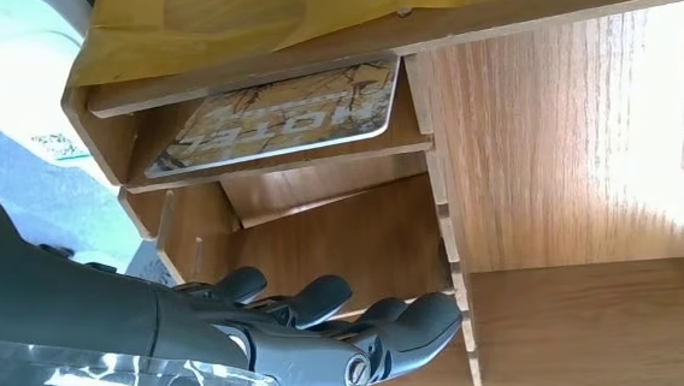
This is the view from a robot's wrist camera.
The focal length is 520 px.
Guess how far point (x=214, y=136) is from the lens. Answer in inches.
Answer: 4.6 in
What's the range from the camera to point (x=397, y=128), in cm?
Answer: 14.6 cm
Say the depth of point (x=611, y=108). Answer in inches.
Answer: 7.2 in
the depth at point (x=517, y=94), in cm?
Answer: 18.2 cm
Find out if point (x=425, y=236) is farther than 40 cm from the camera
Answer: nope
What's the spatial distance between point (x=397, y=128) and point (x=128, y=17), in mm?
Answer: 93 mm
